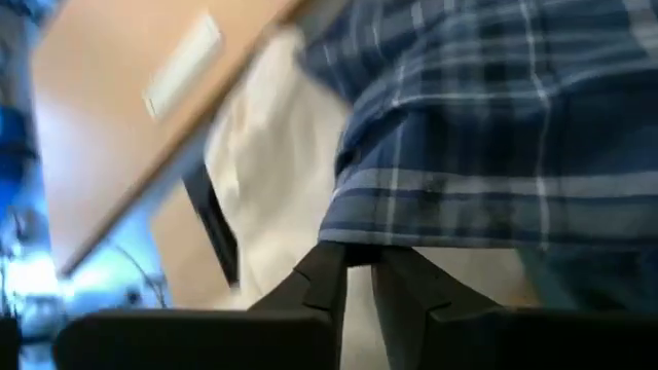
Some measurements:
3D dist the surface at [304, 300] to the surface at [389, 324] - 32 millimeters
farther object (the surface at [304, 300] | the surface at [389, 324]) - the surface at [389, 324]
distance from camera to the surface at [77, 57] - 741 millimeters
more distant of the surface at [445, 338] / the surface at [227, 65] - the surface at [227, 65]
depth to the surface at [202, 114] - 488 millimeters
